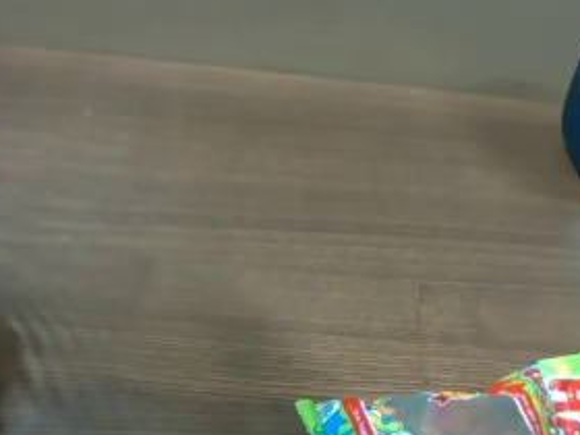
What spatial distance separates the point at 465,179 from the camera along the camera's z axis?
0.515 meters

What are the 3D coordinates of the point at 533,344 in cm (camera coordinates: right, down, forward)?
(14.2, 7.4, 37.7)

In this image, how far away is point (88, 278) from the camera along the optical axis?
40.1 centimetres

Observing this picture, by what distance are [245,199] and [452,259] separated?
148 mm

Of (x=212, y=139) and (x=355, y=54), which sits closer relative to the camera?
(x=212, y=139)

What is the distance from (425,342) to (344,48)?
1.105 ft

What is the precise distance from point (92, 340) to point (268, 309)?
9.6 cm

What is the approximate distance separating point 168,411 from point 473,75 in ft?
1.448

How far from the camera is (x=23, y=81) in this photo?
589 millimetres

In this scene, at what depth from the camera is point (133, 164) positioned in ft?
1.642

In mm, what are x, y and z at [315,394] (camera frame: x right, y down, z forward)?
(14, 91, 341)

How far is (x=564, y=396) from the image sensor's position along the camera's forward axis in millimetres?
316

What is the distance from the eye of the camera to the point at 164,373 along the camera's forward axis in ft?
1.142

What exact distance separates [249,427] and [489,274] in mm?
192

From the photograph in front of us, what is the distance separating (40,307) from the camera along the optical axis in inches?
14.97

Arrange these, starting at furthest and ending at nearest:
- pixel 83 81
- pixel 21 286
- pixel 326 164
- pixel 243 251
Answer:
pixel 83 81 > pixel 326 164 > pixel 243 251 > pixel 21 286

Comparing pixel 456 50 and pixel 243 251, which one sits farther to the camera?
pixel 456 50

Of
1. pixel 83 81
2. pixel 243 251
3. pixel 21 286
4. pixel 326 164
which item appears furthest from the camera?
pixel 83 81

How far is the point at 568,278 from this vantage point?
426 millimetres

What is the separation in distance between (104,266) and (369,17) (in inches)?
13.23

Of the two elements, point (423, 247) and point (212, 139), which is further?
point (212, 139)

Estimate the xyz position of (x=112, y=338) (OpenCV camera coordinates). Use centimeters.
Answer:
(-9.4, 6.5, 36.5)

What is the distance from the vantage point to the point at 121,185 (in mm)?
478
